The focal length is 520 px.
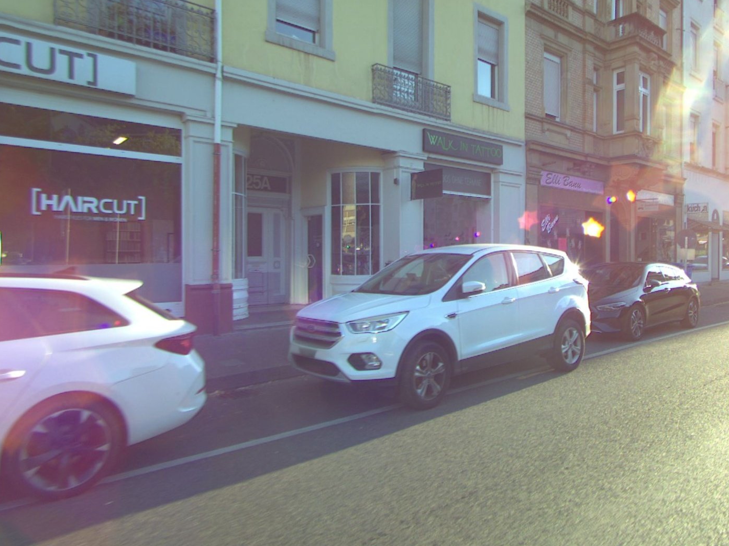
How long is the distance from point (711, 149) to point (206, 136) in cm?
2422

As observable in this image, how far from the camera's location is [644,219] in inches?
900

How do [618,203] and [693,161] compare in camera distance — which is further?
[693,161]

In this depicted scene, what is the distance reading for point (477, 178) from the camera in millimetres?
13684

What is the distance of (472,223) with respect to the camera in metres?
15.6

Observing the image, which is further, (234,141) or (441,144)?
(441,144)

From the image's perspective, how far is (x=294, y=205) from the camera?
517 inches

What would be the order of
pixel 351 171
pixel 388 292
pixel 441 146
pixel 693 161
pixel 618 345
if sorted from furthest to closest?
pixel 693 161 → pixel 351 171 → pixel 441 146 → pixel 618 345 → pixel 388 292

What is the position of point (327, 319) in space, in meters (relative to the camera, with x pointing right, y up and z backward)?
(-0.38, -0.45, -5.35)

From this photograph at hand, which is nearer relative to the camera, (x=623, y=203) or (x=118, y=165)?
(x=118, y=165)

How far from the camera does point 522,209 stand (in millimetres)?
14559

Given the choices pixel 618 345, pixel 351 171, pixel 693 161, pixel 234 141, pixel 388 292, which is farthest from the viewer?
pixel 693 161

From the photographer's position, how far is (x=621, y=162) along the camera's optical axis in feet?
55.9

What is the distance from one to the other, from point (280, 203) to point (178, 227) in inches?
172

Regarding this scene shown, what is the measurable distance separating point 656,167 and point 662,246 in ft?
17.3

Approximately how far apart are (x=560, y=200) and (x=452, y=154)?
4.85m

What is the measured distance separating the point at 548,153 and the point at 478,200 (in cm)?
278

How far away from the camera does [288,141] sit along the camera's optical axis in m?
13.0

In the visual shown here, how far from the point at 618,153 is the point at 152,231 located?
15312mm

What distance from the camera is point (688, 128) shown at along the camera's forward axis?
21830mm

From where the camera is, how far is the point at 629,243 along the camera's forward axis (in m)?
18.7

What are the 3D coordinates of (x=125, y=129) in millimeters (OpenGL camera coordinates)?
(-4555, 2639, -9944)

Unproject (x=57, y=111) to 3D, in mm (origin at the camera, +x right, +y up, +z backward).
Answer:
(-5108, 2598, -8693)
